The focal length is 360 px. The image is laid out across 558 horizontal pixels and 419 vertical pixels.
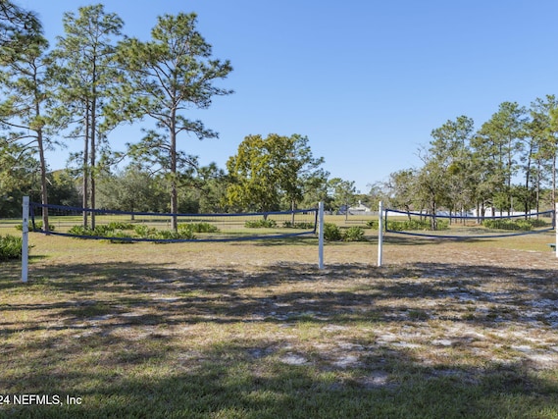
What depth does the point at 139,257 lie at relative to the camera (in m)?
11.1

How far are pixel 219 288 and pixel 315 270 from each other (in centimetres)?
289

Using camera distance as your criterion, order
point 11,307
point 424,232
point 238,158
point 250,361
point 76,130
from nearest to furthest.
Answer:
point 250,361 < point 11,307 < point 76,130 < point 424,232 < point 238,158

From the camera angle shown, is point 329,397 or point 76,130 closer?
point 329,397

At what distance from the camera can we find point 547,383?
2.78 m

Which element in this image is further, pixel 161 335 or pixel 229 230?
pixel 229 230

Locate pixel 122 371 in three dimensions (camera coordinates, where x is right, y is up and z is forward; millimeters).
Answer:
(-1278, -1319, 2986)

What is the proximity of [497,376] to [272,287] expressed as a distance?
418 cm

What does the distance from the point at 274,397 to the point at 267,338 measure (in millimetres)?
1317

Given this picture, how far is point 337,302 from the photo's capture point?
5.45 metres

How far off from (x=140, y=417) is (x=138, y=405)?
0.12 metres

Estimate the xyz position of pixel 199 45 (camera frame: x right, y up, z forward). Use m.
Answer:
(-4.07, 8.42, 18.73)

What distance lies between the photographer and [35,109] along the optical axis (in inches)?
799

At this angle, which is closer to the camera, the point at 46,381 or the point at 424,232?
the point at 46,381

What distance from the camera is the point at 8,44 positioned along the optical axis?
269 inches

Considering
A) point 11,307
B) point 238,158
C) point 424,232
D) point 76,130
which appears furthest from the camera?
point 238,158

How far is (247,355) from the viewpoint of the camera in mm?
3334

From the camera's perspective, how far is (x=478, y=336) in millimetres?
3930

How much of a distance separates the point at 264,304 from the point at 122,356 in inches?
92.4

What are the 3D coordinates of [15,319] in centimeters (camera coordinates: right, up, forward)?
(-328, -137, 459)

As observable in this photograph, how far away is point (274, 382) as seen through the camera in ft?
9.09

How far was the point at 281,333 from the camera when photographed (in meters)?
4.00

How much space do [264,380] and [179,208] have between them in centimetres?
6178
